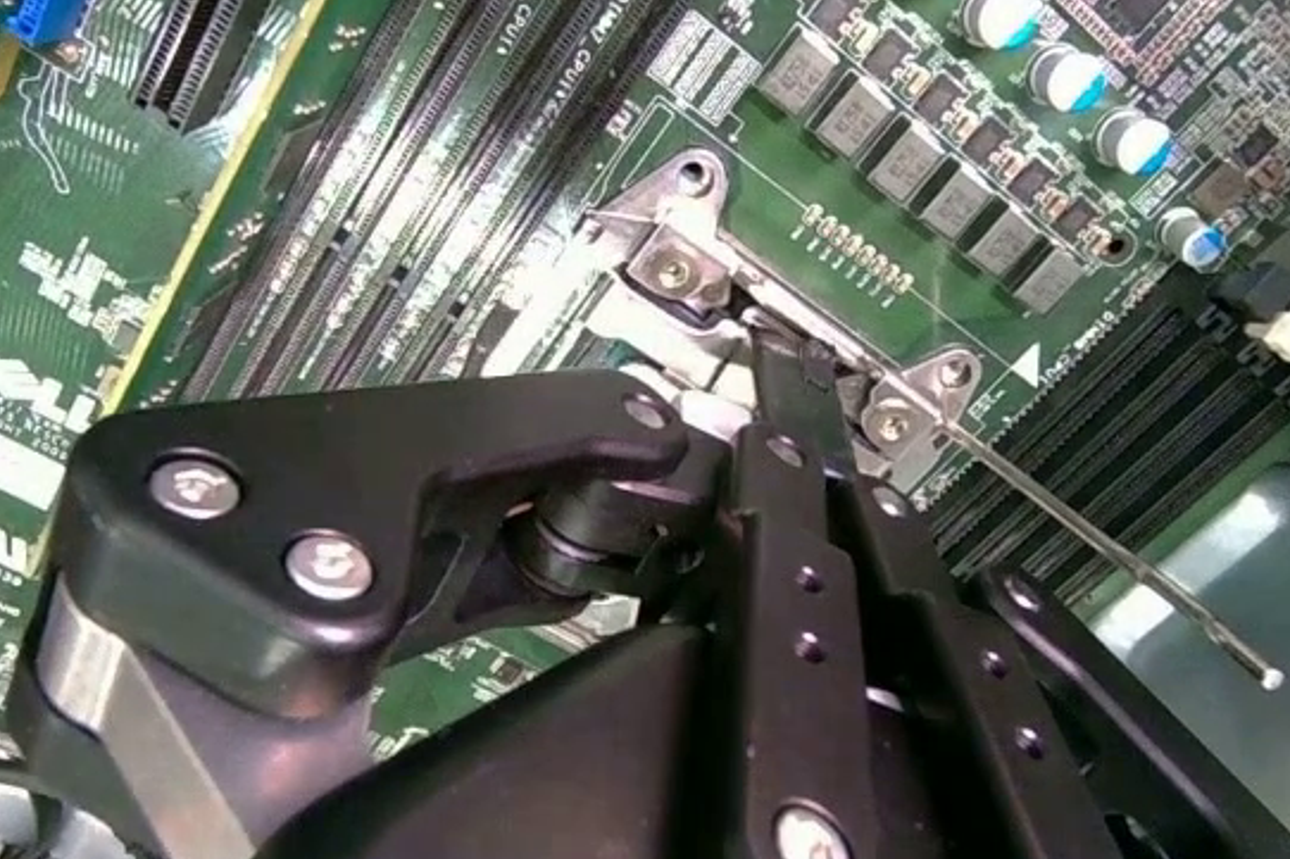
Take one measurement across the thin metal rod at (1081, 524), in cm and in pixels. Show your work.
True size: about 7.1 cm
Endpoints: (952, 422), (1282, 684)
Size in the image = sqrt((1282 - 952)^2 + (684 - 422)^2) = 421 px
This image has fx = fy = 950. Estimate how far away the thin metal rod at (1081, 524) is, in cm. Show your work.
Depth = focal length * true size / size in the image = 950 * 7.1 / 421 = 16.0 cm
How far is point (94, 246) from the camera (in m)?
0.15
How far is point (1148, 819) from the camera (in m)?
0.10
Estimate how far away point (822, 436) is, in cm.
13.2
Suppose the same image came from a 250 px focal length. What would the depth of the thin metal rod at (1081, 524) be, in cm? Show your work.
Depth = focal length * true size / size in the image = 250 * 7.1 / 421 = 4.2 cm
